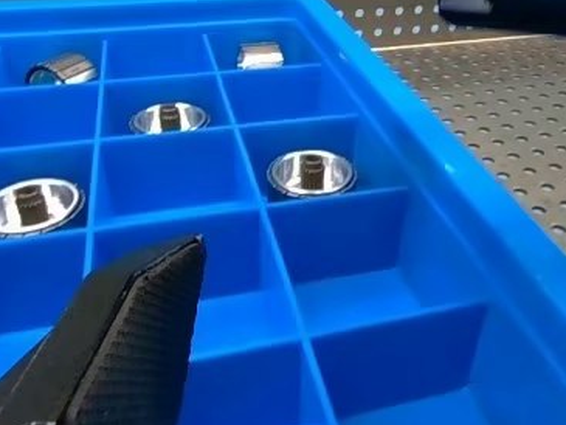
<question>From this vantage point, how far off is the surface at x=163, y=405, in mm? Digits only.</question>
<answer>86</answer>
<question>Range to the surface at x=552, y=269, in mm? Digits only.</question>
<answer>144</answer>
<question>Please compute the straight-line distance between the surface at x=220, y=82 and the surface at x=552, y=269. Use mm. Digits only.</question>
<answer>171</answer>
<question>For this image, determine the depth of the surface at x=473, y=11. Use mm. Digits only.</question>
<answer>99</answer>
